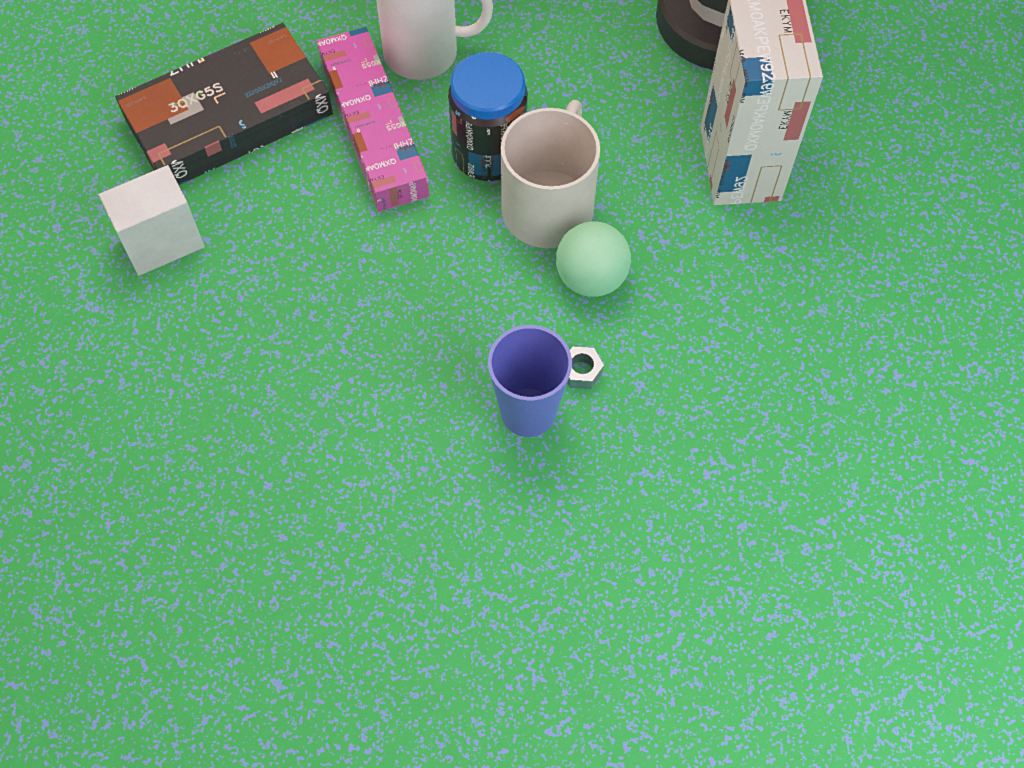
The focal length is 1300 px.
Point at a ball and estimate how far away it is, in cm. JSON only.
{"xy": [593, 259], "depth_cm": 113.0}
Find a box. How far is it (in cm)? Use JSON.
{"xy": [225, 104], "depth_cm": 123.2}
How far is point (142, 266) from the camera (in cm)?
118.3
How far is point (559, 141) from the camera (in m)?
1.195
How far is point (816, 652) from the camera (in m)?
1.043
